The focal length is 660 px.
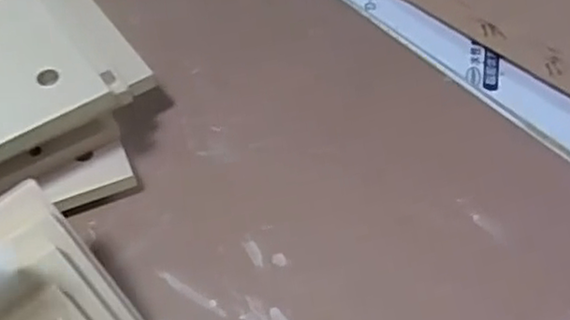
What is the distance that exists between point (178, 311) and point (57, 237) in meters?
0.126

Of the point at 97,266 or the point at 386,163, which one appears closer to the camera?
the point at 97,266

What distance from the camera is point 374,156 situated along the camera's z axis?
545 mm

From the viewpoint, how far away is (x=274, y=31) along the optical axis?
0.649 m

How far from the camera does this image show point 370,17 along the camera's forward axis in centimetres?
65.9

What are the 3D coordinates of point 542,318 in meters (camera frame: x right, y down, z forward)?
(0.189, 0.116, 0.469)

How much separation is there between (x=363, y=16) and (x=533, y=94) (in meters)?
0.179

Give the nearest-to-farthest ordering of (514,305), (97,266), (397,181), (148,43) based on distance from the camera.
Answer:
(97,266) → (514,305) → (397,181) → (148,43)

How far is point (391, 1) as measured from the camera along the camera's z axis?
687mm

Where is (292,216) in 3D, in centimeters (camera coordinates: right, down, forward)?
(0.7, 4.5, 52.4)

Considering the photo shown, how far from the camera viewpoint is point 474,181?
0.529 meters

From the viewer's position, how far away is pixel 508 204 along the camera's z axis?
1.700 ft

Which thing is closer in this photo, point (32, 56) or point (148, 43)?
point (32, 56)

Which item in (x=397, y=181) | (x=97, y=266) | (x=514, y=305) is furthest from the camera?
(x=397, y=181)

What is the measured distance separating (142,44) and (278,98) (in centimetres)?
13.7

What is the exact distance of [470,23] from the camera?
666 millimetres

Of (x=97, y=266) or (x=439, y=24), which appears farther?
(x=439, y=24)

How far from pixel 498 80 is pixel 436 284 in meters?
0.247

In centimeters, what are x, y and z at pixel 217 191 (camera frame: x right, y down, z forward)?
(-5.3, 2.6, 53.4)

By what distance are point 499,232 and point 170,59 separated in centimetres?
32.6

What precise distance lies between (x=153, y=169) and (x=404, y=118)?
214 millimetres

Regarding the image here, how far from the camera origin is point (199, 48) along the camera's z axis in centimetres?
62.9

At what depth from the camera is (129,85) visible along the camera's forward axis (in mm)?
508
